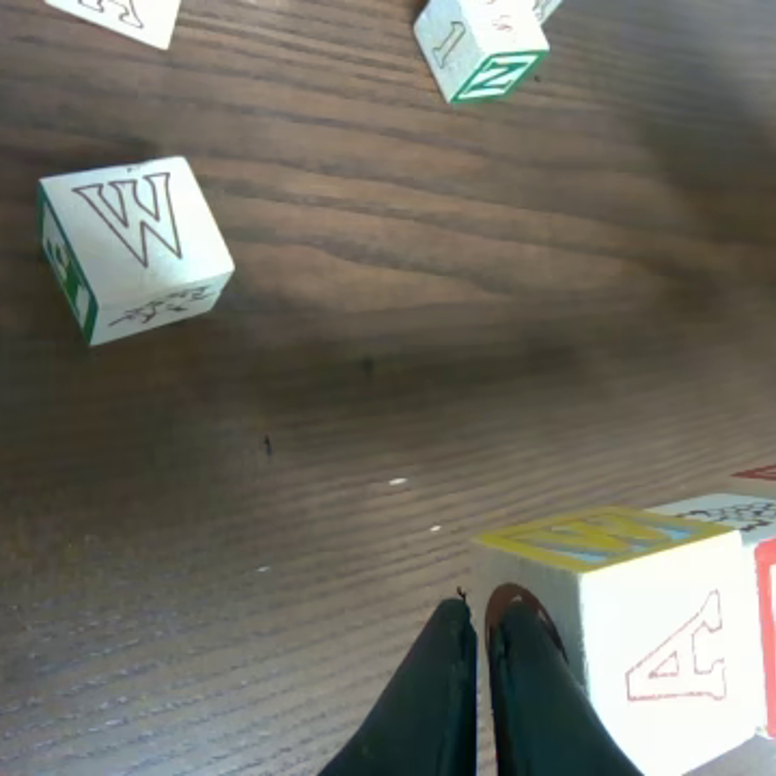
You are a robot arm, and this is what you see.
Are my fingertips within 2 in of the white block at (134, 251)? no
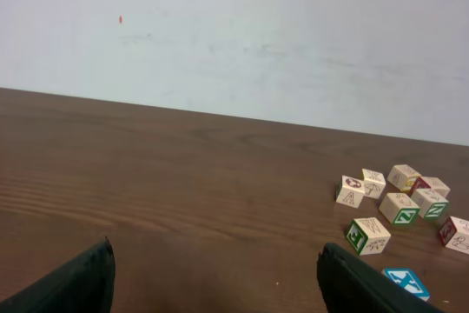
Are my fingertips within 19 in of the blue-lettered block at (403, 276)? yes
